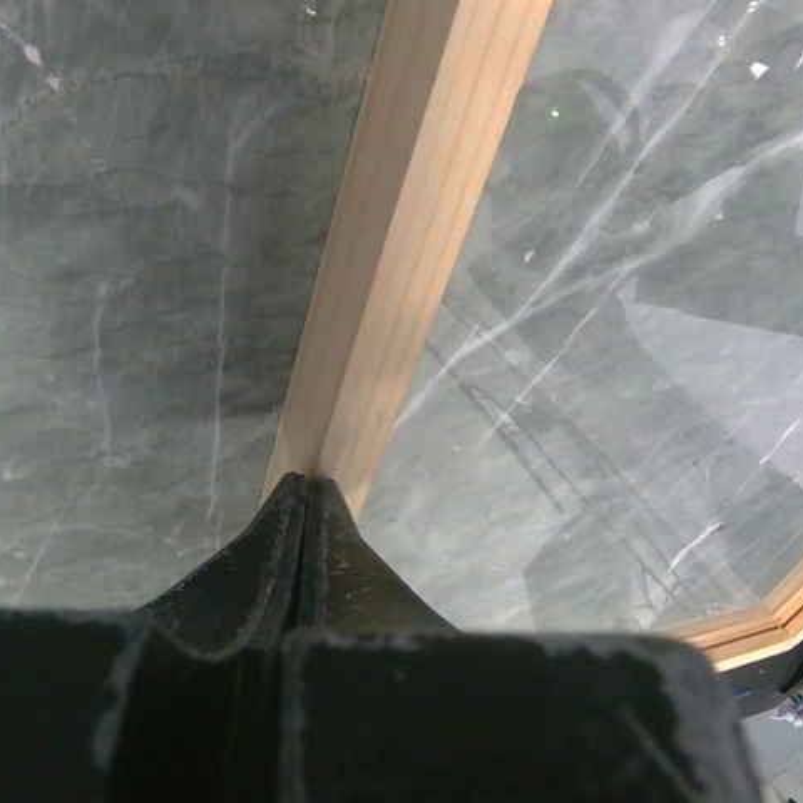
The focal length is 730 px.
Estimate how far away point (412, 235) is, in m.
0.116
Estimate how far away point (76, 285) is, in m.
0.122
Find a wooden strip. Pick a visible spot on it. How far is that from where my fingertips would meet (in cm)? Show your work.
Where the fingertips would meet: pixel (313, 491), depth ≈ 14.9 cm
Wooden strip: pixel (455, 46), depth ≈ 10.3 cm
Ahead = object depth - fingertip depth = 10.3 - 14.9 = -4.6 cm
Right of the fingertips ≈ 2.2 cm
Down from the fingertips ≈ -6.9 cm
Distance = sqrt(ahead^2 + right^2 + down^2) = sqrt((-4.6)^2 + 2.2^2 + (-6.9)^2) = 8.6 cm
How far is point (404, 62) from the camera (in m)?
0.109
